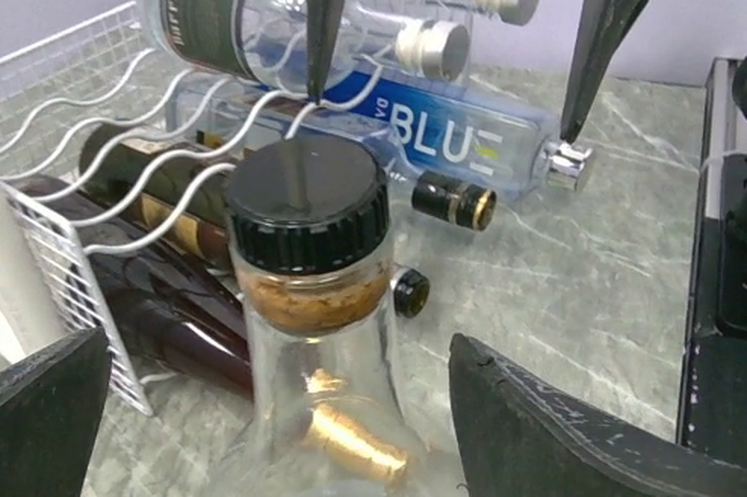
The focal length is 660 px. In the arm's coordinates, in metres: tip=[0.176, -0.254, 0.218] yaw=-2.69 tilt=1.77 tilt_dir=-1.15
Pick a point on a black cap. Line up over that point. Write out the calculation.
Black cap: at (307, 200)
Where the gripper would land: (277, 347)
Gap right in the picture ≈ 0.012 m
Gap up in the picture ≈ -0.015 m, after correcting for the viewing angle (in raw pixels, the point is above the landing spot)
Picture right, in the arm's axes = (cos(yaw), sin(yaw)) = (cos(-2.69), sin(-2.69)) = (-0.900, -0.436)
Picture up, in the arm's axes = (-sin(yaw), cos(yaw)) = (0.436, -0.900)
Move = gap right · picture right + gap up · picture up = 0.012 · (-0.900, -0.436) + (-0.015) · (0.436, -0.900) = (-0.017, 0.008) m
Target = tip + move = (0.176, -0.254) + (-0.017, 0.008) = (0.159, -0.246) m
Distance to move = √((-0.017)² + 0.008²) = 0.019 m
Already lined up (within 0.02 m)? 0.019 < 0.02, so yes
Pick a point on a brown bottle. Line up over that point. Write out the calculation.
Brown bottle: at (174, 308)
Where the gripper would land: (277, 347)
Gap right in the picture ≈ -0.083 m
Gap up in the picture ≈ 0.166 m
Picture right, in the arm's axes = (cos(yaw), sin(yaw)) = (cos(-2.69), sin(-2.69)) = (-0.900, -0.436)
Picture up, in the arm's axes = (-sin(yaw), cos(yaw)) = (0.436, -0.900)
Move = gap right · picture right + gap up · picture up = -0.083 · (-0.900, -0.436) + 0.166 · (0.436, -0.900) = (0.147, -0.113) m
Target = tip + move = (0.176, -0.254) + (0.147, -0.113) = (0.323, -0.367) m
Distance to move = √(0.147² + (-0.113)²) = 0.185 m
Already lined up (within 0.02 m)? 0.185 ≥ 0.02, so no
